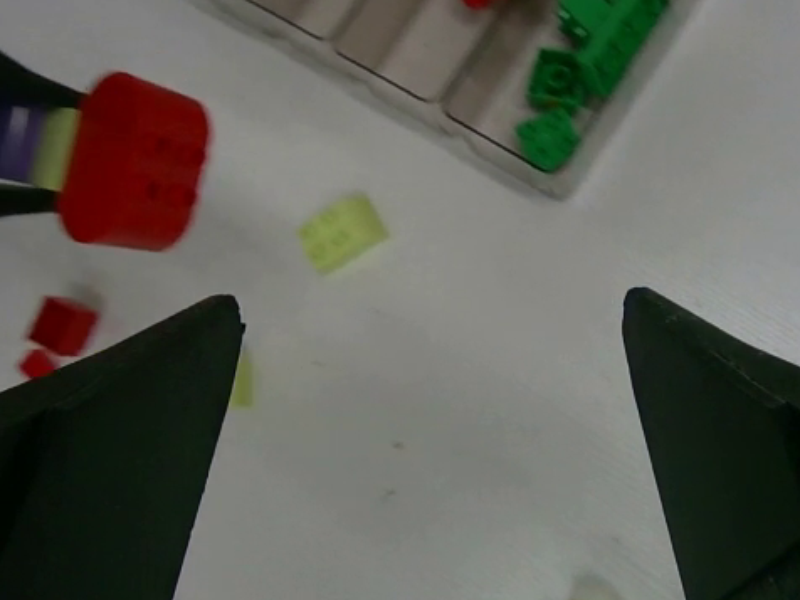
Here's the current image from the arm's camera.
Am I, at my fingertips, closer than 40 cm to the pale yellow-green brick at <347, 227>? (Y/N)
Y
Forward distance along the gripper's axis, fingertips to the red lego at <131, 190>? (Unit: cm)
~7.5 cm
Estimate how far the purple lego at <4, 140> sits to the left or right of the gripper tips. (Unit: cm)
16.4 cm to the left
